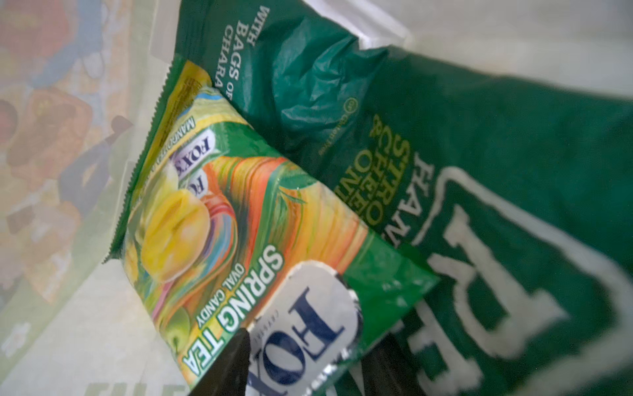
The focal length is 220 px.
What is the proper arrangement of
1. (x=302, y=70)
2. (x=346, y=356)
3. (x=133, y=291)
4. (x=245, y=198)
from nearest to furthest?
(x=346, y=356) < (x=245, y=198) < (x=302, y=70) < (x=133, y=291)

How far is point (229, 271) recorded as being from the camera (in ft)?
0.31

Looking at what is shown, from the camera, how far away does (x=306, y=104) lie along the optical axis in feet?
0.39

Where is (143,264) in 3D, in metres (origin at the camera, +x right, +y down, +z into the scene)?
(-0.090, 0.027, 0.124)

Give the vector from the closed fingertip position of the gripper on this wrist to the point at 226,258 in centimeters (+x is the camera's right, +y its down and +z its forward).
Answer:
(-3.3, -3.2, 0.0)

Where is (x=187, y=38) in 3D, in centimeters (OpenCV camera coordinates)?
(-6.5, -9.0, 12.3)

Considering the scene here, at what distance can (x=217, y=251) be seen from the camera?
0.10 metres

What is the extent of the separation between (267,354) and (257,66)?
0.12 m

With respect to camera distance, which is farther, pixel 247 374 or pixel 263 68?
pixel 263 68

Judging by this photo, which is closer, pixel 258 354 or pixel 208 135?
pixel 258 354

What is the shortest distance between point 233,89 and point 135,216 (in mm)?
92

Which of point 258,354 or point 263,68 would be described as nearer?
point 258,354

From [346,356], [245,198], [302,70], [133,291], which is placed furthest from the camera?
[133,291]

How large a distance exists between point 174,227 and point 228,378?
0.07 meters

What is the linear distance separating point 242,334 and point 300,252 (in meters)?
0.04

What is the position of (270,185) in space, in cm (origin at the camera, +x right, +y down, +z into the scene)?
(-1.4, -1.0, 8.7)

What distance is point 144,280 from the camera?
0.12 meters

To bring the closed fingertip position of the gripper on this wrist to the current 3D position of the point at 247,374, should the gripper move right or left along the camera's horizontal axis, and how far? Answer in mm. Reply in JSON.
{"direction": "left", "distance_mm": 21}

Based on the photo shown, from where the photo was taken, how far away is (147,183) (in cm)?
13.0

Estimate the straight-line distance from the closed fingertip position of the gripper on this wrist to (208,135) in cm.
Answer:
9.7

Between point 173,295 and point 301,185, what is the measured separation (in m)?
0.08

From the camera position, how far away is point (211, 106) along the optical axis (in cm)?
11.1

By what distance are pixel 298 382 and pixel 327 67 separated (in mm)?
128

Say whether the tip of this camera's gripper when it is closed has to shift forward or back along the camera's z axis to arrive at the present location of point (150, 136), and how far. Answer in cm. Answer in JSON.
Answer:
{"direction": "forward", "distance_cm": 3.9}

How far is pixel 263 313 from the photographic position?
86mm

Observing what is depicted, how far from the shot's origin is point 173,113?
0.13m

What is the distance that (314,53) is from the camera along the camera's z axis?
0.11 metres
